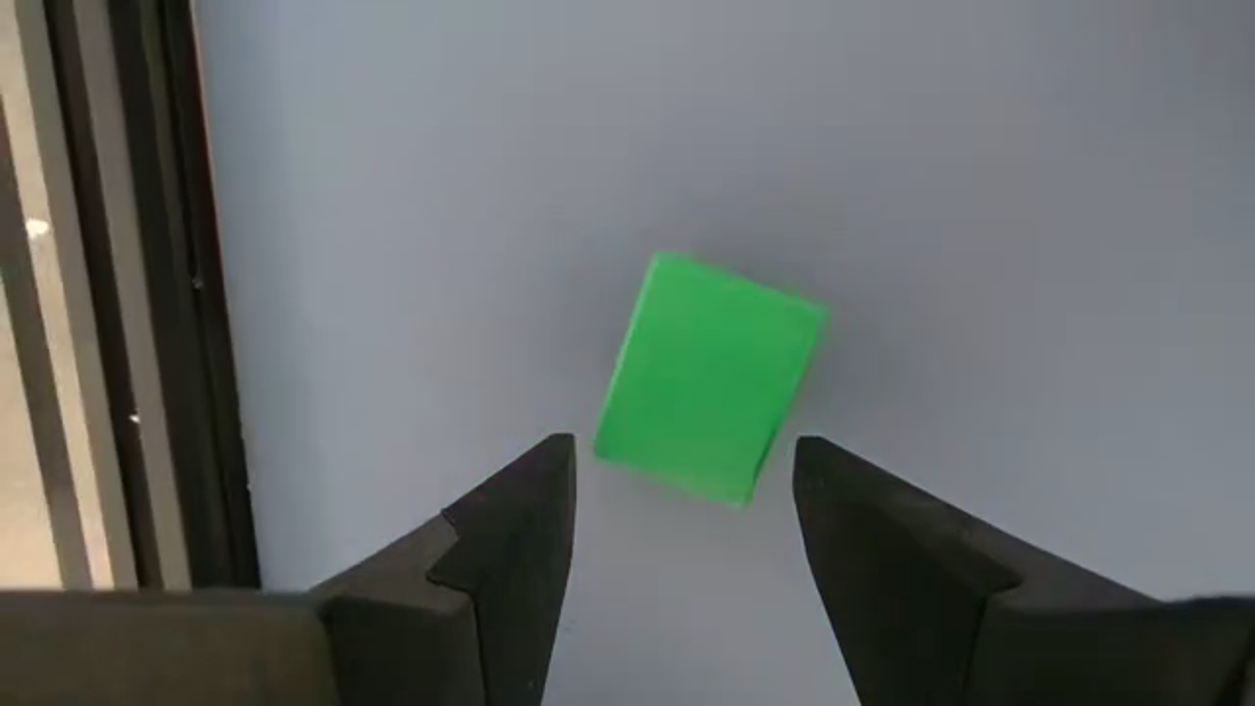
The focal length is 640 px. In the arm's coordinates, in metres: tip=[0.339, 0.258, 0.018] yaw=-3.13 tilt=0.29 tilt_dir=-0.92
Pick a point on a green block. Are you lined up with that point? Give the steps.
Green block: at (706, 379)
Where the gripper would land: (691, 470)
Error right in the image ≈ 0.003 m
Error up in the image ≈ 0.017 m
Image right, in the arm's axes = (cos(yaw), sin(yaw)) = (cos(-3.13), sin(-3.13)) = (-1.000, -0.012)
Image up, in the arm's axes = (-sin(yaw), cos(yaw)) = (0.012, -1.000)
Move = error right × image right + error up × image up = 0.003 × (-1.000, -0.012) + 0.017 × (0.012, -1.000) = (-0.003, -0.017) m
New position = tip + move = (0.339, 0.258) + (-0.003, -0.017) = (0.336, 0.241) m
Distance to move = √((-0.003)² + (-0.017)²) = 0.017 m
Lined up (within 0.02 m)? 0.017 < 0.02, so yes
